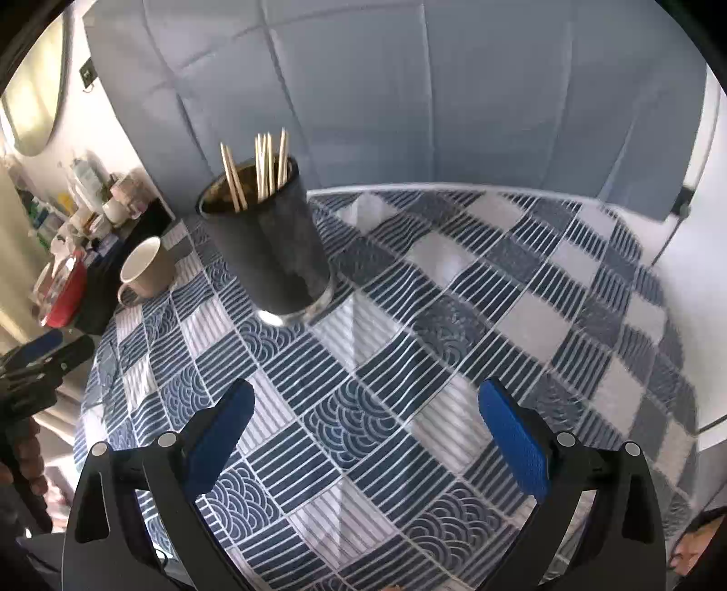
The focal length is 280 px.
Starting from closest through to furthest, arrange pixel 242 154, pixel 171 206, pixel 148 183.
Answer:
pixel 242 154 < pixel 148 183 < pixel 171 206

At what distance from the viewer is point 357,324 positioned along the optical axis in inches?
12.36

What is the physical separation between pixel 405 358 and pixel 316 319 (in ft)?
0.37

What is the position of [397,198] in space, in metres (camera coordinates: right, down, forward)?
(0.057, -0.170, 0.435)

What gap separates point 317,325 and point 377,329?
0.07 m

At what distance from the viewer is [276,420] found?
261mm

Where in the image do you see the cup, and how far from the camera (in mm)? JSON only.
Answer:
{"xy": [268, 246], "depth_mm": 235}

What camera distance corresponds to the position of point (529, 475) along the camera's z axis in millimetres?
63

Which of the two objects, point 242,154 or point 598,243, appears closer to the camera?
point 598,243

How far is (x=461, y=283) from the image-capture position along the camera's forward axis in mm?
325

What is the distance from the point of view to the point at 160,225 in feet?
1.68

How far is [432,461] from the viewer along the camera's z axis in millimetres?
220

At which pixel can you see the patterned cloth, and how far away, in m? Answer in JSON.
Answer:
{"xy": [455, 318], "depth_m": 0.300}

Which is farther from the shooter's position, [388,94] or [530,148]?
[530,148]

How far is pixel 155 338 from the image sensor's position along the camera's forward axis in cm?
33.7

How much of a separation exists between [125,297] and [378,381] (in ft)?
1.72

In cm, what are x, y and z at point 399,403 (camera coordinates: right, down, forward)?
(3.6, 9.8, 25.7)

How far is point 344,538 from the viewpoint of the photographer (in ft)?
0.61

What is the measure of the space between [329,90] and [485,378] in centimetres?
42.0
